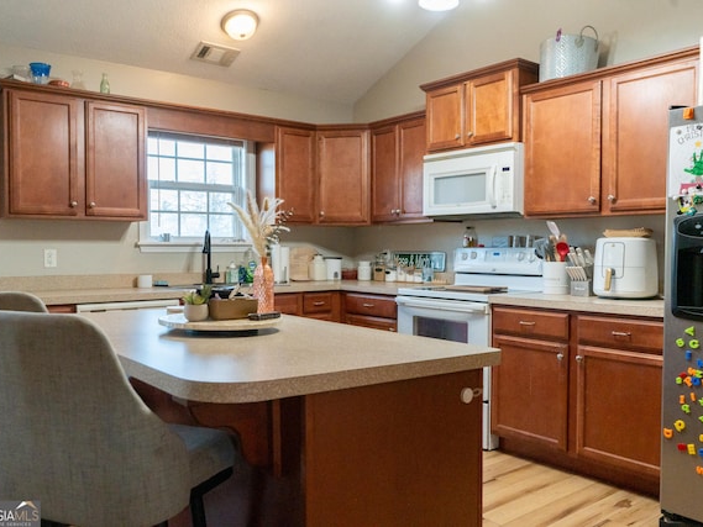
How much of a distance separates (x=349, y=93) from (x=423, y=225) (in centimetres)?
139

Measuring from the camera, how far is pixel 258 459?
1.42 m

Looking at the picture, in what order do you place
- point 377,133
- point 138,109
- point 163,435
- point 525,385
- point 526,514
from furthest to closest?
1. point 377,133
2. point 138,109
3. point 525,385
4. point 526,514
5. point 163,435

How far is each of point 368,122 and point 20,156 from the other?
260cm

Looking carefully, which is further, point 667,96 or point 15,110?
point 15,110

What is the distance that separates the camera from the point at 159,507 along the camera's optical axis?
127 cm

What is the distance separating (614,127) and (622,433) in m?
1.56

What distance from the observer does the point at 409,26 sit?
446cm

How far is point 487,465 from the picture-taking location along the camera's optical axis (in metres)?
3.22

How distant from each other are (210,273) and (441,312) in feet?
5.63

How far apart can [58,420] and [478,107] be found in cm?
314

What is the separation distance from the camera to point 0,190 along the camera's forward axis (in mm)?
3629

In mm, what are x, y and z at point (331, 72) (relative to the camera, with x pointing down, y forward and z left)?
(-1539, 4810, 159)

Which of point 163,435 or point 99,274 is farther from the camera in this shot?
point 99,274

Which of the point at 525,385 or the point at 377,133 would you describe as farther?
the point at 377,133

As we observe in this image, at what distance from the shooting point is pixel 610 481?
2968 mm

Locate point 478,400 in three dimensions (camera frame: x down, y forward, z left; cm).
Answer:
(37, 161, -34)

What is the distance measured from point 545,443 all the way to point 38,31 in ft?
12.5

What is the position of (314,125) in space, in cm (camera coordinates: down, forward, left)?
(-110, 477, 29)

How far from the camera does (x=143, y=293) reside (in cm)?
368

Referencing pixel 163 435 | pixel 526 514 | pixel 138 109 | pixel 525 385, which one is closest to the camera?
pixel 163 435

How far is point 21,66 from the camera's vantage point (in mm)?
3738

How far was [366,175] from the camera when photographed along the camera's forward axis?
4.72 meters
